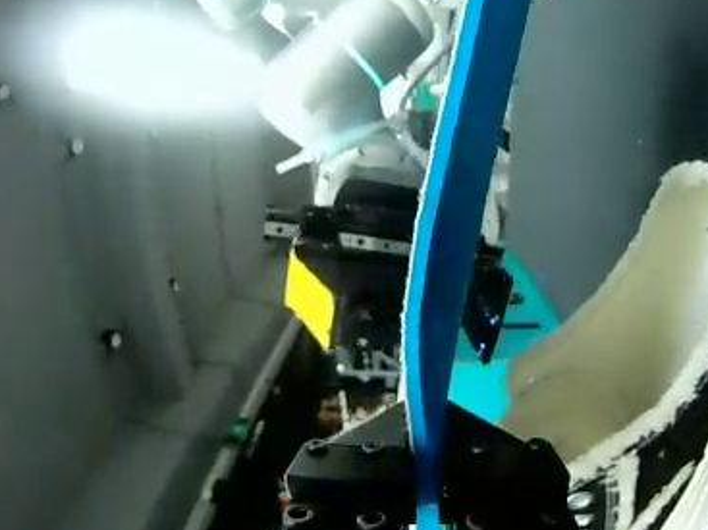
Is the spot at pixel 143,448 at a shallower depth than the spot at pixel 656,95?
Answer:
no
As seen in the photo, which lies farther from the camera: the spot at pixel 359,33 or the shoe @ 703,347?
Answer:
the spot at pixel 359,33
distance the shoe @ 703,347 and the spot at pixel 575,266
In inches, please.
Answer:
10.7 in
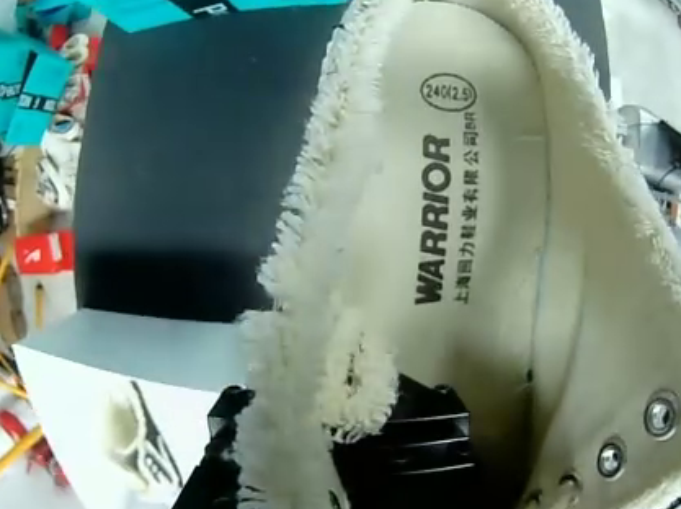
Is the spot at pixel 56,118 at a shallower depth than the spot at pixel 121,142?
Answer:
no
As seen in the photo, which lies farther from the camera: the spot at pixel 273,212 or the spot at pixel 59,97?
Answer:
the spot at pixel 59,97
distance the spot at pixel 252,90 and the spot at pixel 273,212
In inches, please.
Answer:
5.3 in
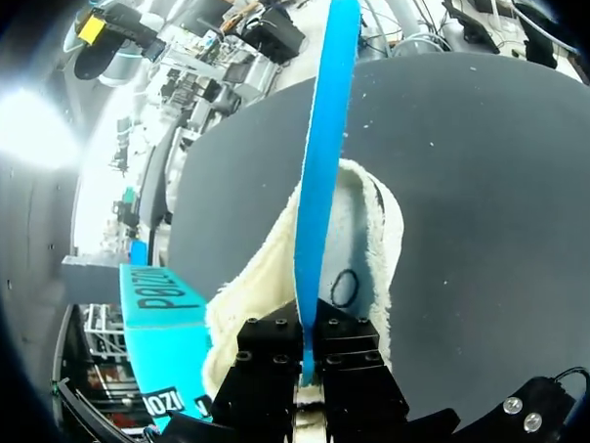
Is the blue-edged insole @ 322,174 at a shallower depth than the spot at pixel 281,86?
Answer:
yes
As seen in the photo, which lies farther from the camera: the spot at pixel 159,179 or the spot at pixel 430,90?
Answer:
the spot at pixel 159,179
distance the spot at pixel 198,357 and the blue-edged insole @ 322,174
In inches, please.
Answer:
11.6 in
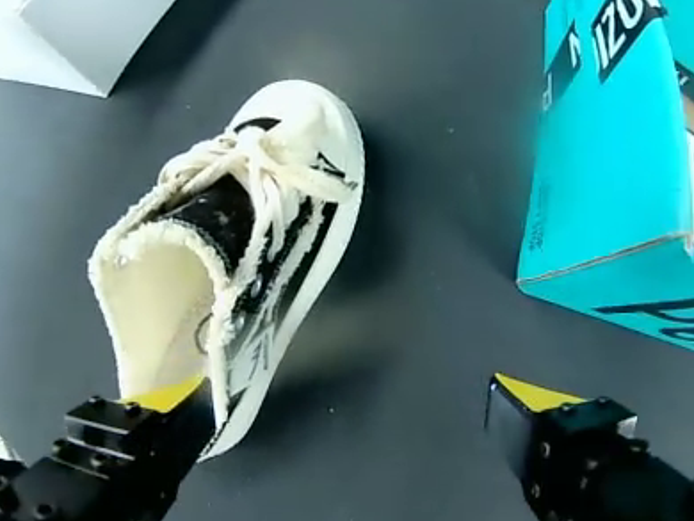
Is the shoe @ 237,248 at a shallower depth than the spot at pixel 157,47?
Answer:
yes
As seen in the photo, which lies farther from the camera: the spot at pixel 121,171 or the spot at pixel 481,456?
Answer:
the spot at pixel 121,171
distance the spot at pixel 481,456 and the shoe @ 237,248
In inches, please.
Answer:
8.1 in
